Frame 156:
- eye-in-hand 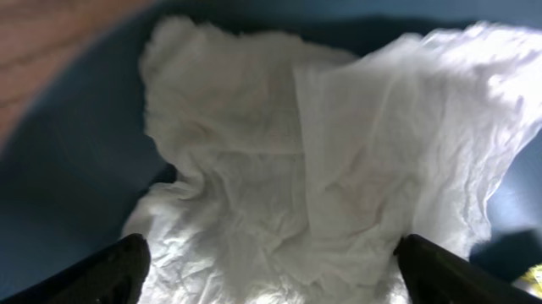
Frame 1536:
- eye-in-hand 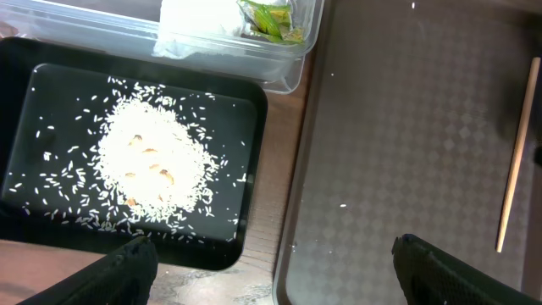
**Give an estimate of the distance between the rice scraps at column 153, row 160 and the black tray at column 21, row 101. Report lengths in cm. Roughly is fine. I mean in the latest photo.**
15 cm

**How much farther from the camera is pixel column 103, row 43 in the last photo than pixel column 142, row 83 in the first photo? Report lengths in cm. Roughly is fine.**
15 cm

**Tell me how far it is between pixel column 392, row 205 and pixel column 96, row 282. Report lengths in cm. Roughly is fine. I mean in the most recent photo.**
31 cm

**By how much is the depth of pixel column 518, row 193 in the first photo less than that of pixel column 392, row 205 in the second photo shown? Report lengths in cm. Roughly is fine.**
22 cm

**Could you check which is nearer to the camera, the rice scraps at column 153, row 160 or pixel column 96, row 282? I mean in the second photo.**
pixel column 96, row 282

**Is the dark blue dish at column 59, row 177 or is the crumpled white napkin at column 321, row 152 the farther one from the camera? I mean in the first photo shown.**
the dark blue dish

